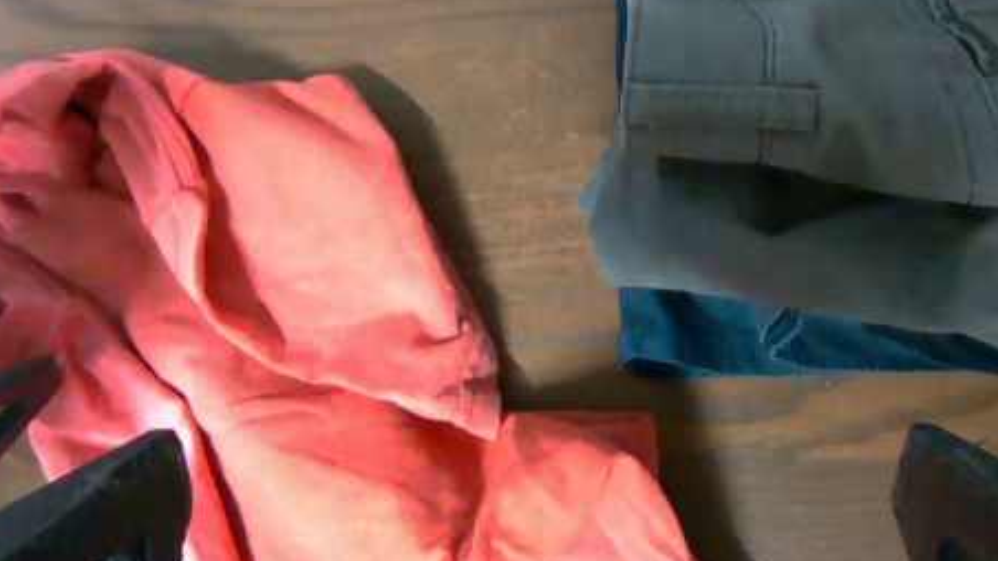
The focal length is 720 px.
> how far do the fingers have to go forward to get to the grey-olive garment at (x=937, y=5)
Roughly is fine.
15 cm
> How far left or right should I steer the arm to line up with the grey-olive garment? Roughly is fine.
12 cm to the right
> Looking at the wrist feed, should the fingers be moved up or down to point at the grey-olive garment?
up
